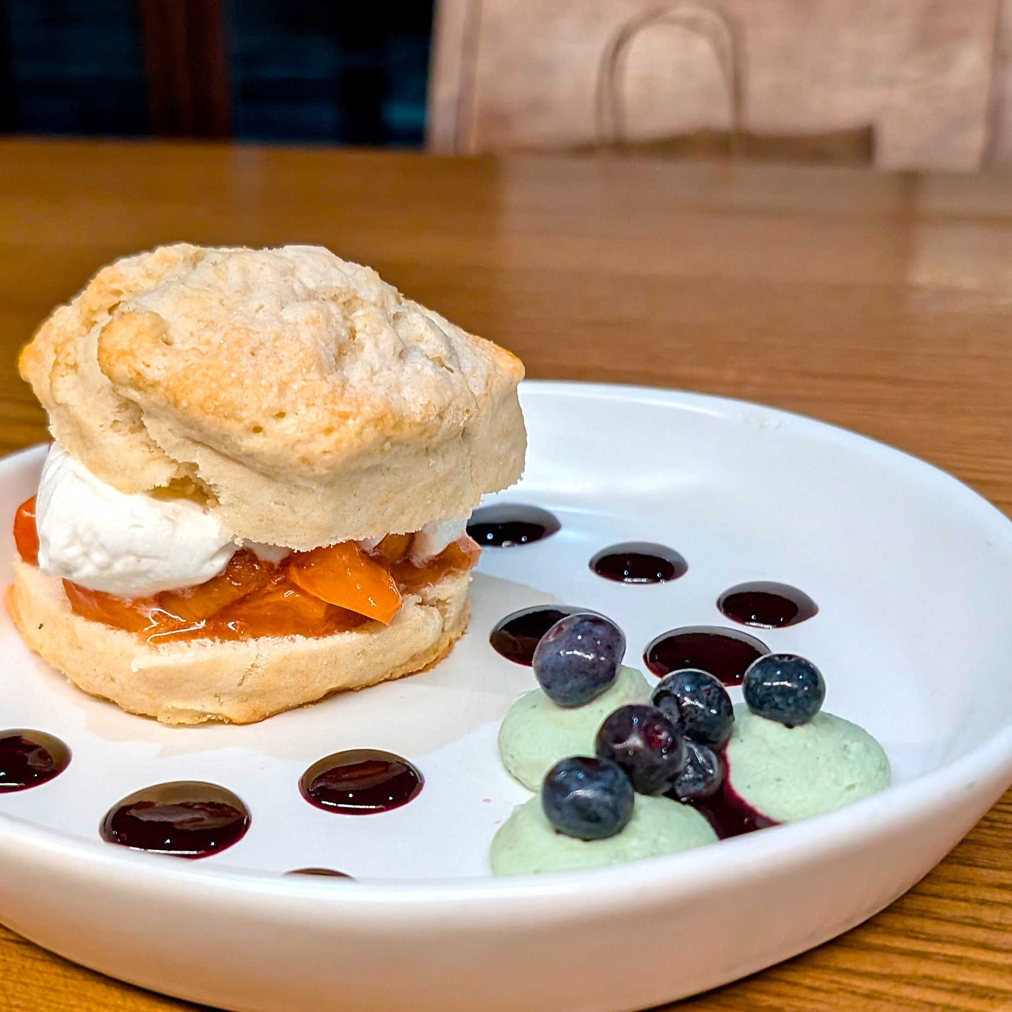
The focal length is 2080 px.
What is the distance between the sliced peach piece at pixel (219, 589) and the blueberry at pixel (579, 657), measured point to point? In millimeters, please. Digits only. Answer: 62
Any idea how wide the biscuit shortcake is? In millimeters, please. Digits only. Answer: 77
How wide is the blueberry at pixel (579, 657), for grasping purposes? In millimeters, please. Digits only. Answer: 14
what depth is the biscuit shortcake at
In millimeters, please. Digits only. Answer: 314
